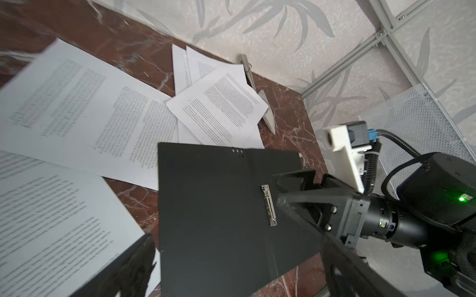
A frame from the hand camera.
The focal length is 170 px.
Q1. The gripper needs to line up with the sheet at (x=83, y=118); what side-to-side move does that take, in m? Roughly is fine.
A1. The left-right offset of the sheet at (x=83, y=118) with respect to the end effector is 0.26 m left.

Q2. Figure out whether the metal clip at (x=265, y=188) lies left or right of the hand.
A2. To bring the tool in line with the metal clip at (x=265, y=188), nudge it right.

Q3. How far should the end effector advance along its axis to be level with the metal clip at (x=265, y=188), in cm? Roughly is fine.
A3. The remaining forward travel before the fingers are even with the metal clip at (x=265, y=188) is 31 cm.

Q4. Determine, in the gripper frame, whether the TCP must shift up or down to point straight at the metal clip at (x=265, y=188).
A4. For pointing at the metal clip at (x=265, y=188), the required vertical shift in the gripper's own frame is down.

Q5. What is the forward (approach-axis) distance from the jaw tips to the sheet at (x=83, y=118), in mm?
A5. The approach depth from the fingertips to the sheet at (x=83, y=118) is about 220 mm.

